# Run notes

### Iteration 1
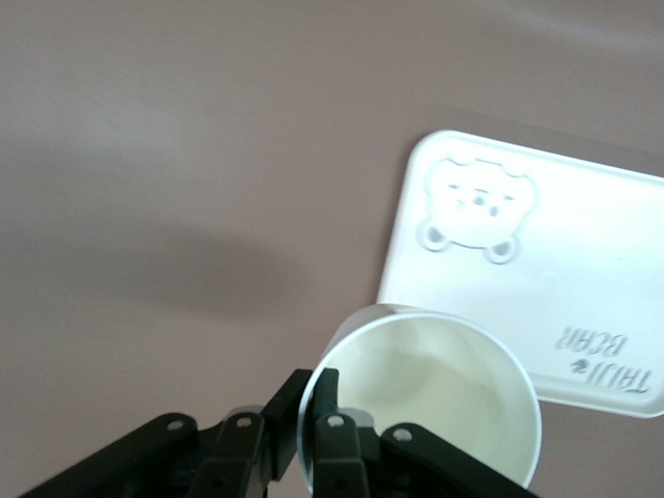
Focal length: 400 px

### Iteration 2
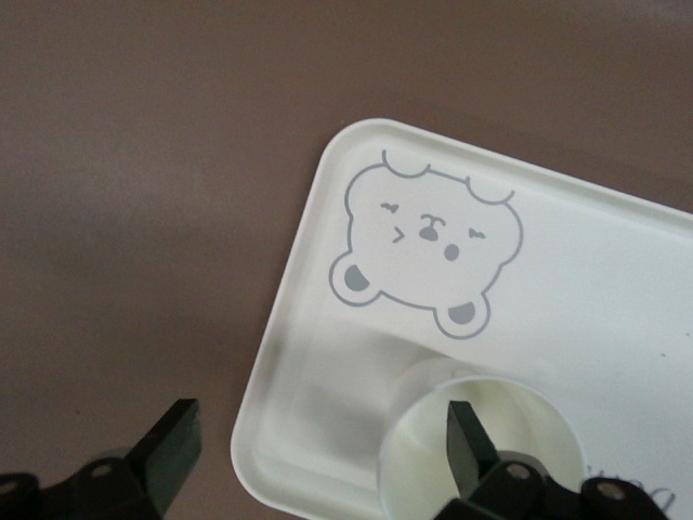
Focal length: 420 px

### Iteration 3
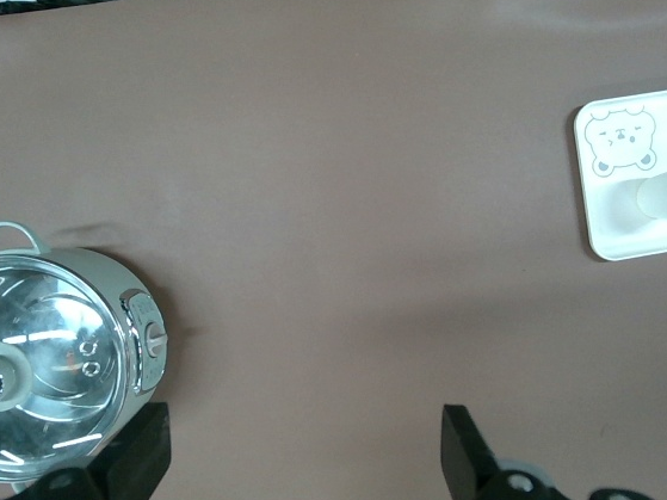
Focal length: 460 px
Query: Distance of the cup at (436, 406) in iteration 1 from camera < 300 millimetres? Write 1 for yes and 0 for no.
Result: 1
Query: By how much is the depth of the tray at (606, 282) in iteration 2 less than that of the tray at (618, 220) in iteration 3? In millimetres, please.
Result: 408 millimetres
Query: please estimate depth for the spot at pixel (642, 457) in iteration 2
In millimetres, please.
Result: 231 millimetres
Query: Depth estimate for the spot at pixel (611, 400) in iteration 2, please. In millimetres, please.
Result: 232 millimetres
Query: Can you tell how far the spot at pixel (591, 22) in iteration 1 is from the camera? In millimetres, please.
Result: 338 millimetres
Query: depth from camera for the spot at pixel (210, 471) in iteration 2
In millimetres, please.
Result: 240 millimetres
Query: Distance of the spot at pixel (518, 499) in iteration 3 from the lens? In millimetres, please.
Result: 98 millimetres
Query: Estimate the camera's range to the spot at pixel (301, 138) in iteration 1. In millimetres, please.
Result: 342 millimetres
